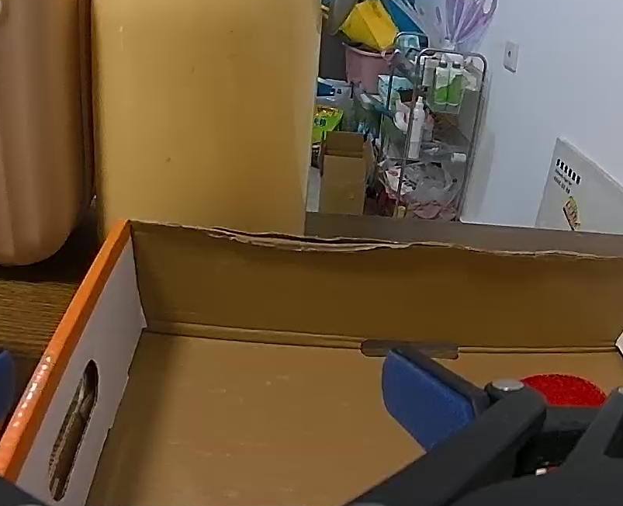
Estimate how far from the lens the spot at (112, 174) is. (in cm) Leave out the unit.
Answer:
32.0
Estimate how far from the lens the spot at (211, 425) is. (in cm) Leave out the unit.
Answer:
26.2
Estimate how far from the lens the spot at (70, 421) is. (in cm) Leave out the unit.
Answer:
20.2
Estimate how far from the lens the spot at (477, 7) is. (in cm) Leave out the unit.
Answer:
188.6
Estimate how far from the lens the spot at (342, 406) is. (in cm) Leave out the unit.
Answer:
28.5
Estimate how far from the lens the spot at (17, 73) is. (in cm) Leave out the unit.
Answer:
27.0
